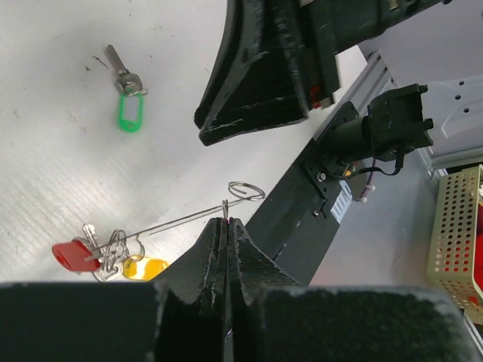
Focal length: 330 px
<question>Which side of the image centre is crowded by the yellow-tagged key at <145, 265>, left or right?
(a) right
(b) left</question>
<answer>b</answer>
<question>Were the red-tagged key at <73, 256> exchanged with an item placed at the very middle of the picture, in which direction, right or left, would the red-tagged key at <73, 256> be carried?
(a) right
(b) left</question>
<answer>a</answer>
